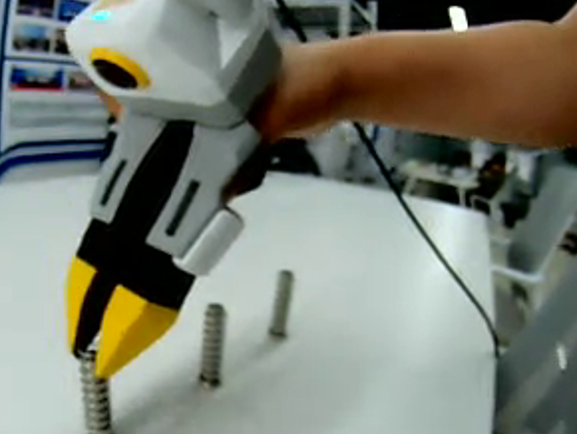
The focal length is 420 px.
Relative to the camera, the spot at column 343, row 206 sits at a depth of 115.6 cm.
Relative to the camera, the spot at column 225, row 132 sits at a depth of 17.9 cm.
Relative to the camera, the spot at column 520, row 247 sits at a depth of 122.4 cm.
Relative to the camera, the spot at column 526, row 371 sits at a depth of 30.4 cm.
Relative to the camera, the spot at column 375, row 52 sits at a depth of 22.9 cm.
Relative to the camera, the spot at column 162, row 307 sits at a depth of 17.1 cm.
